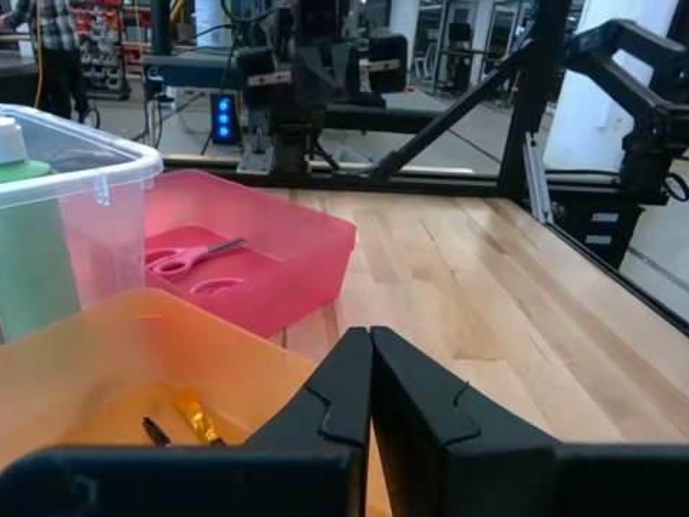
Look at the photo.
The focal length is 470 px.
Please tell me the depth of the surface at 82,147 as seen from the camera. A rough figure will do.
around 13 in
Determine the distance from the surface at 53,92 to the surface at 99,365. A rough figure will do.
around 191 in
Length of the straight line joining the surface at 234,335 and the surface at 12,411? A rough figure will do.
around 5 in
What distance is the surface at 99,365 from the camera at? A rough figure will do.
around 11 in
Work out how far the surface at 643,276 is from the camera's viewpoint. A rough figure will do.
around 106 in
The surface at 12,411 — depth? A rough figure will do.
around 9 in
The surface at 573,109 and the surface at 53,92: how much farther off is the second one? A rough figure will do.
around 22 in
